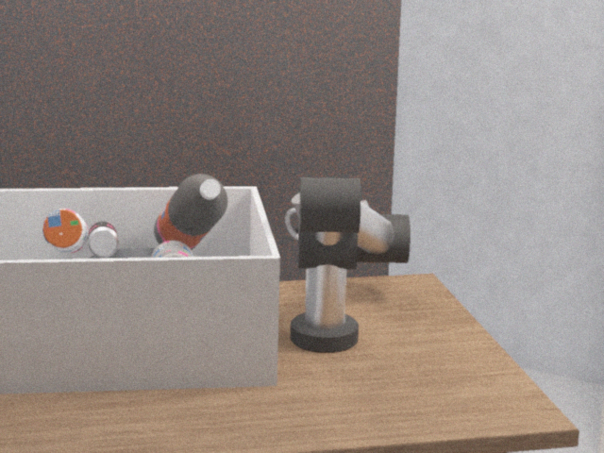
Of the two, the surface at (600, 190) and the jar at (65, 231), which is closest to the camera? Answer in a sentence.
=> The jar at (65, 231) is closer.
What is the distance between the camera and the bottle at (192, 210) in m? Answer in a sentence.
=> I'd say 2.28 metres.
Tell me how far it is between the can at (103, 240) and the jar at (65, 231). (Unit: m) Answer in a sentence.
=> I get 0.08 metres.
